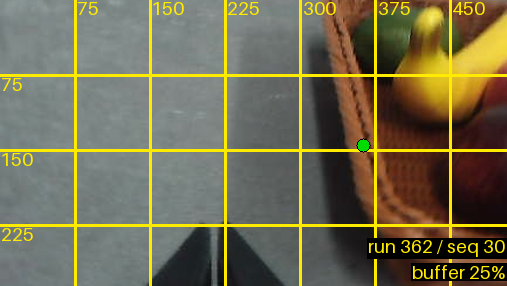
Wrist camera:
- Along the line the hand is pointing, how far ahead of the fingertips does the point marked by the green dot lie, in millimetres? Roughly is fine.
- Looks like 128 millimeters.
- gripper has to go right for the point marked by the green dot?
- yep
